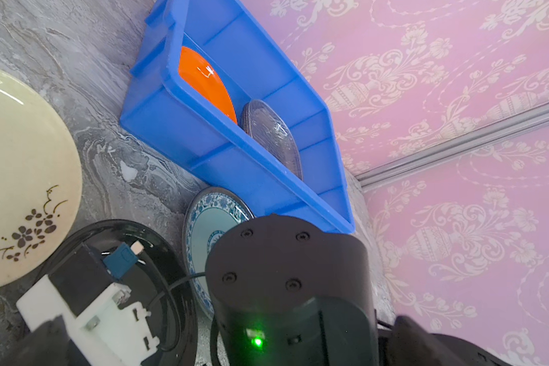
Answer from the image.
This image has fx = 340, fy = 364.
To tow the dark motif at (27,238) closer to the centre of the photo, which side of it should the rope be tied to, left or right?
right
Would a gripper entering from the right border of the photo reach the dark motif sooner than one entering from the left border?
no
